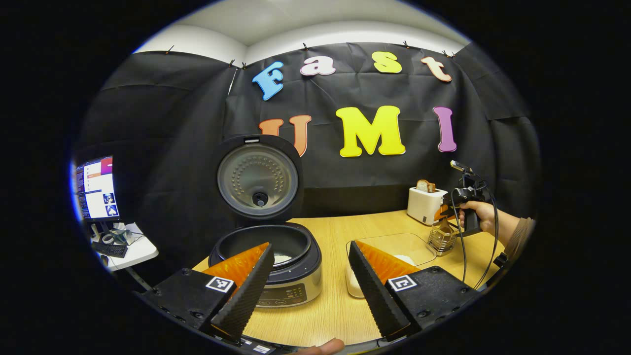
I need to know: is the rice cooker at (288, 284) over 10 cm from the camera?
A. Yes
B. No
A. Yes
i need the depth for the surface at (408, 90)
A. 7.9 cm
B. 15.5 cm
C. 60.2 cm
D. 30.5 cm
C. 60.2 cm
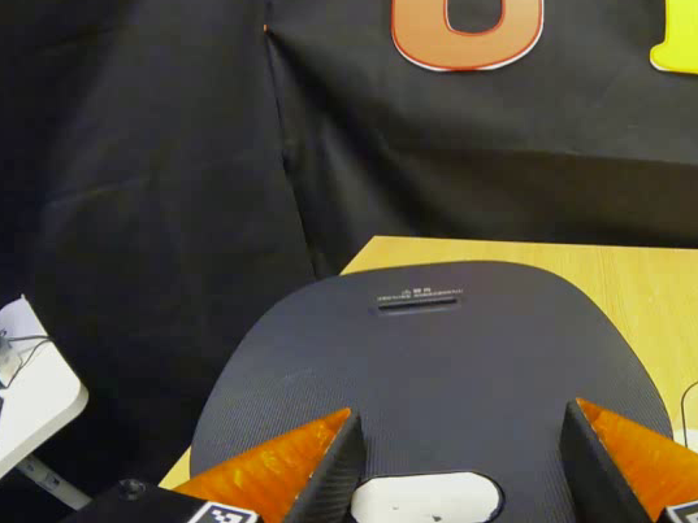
I need to know: is the white button at (426, 501) over 6.8 cm from the camera?
A. No
B. Yes
B. Yes
i need the depth for the rice cooker at (419, 374)
A. 18.6 cm
B. 11.5 cm
A. 18.6 cm
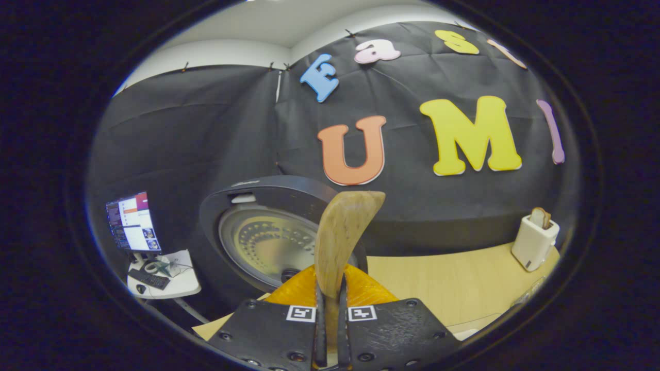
I need to know: is the pale wooden spoon at (340, 242) over 21 cm from the camera?
A. No
B. Yes
A. No
i need the depth for the surface at (259, 201)
A. 22.3 cm
B. 38.7 cm
C. 12.9 cm
C. 12.9 cm
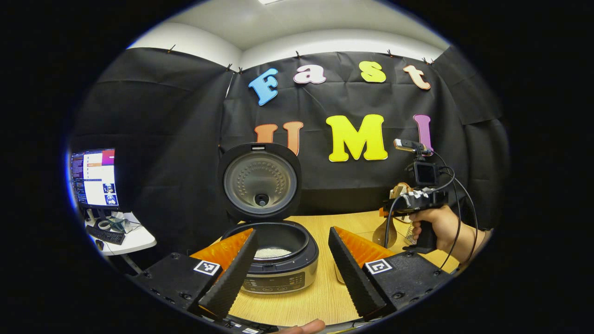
I need to know: is the surface at (326, 261) over 20 cm from the camera?
A. Yes
B. No
A. Yes
i need the depth for the surface at (185, 101)
A. 66.8 cm
B. 42.3 cm
A. 66.8 cm
